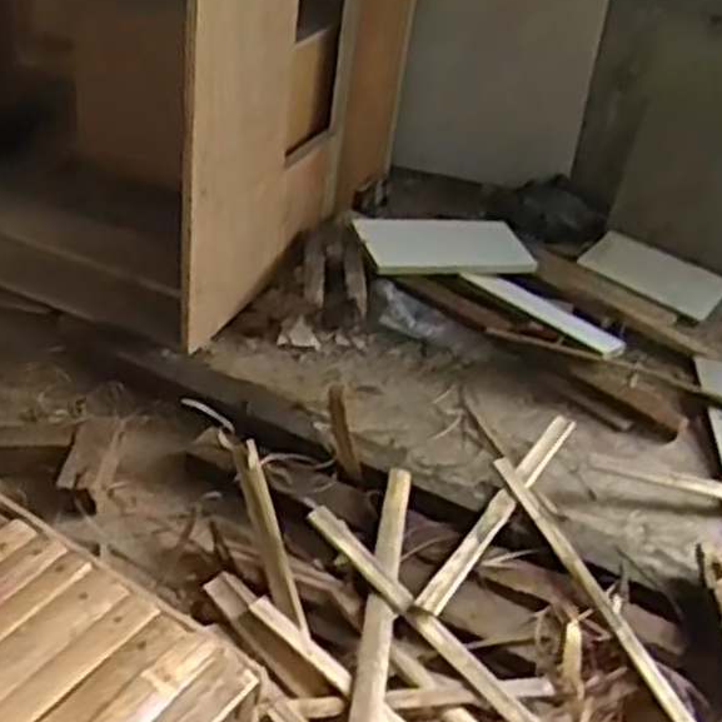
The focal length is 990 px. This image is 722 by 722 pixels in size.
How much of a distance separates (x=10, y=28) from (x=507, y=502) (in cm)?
150.9

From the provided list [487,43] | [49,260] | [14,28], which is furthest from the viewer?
[14,28]

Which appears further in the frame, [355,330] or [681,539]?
[355,330]

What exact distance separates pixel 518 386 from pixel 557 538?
353 millimetres

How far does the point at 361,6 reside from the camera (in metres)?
1.515

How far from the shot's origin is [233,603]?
3.330ft

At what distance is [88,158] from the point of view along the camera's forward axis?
5.586 feet

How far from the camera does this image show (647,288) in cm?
164.8

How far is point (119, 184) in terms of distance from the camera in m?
1.687

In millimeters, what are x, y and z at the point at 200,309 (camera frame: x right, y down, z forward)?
(-226, -72, 1382)

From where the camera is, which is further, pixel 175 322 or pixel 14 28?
pixel 14 28

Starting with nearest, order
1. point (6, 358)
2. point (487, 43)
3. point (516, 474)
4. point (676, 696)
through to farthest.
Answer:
point (676, 696), point (516, 474), point (6, 358), point (487, 43)

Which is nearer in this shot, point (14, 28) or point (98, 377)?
point (98, 377)

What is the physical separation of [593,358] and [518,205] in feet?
1.395

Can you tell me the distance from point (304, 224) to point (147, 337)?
0.374 metres

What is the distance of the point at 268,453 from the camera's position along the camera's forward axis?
1.223 meters

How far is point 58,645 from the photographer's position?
1.791ft

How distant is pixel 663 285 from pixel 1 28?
140.0 cm

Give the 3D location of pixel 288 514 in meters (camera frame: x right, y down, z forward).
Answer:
(-0.085, 0.178, 1.152)

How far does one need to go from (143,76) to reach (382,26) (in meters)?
0.399

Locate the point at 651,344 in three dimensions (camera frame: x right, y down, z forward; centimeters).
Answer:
(45.1, -2.6, 155.2)

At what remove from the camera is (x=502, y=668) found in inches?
40.65

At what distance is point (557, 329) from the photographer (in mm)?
1497
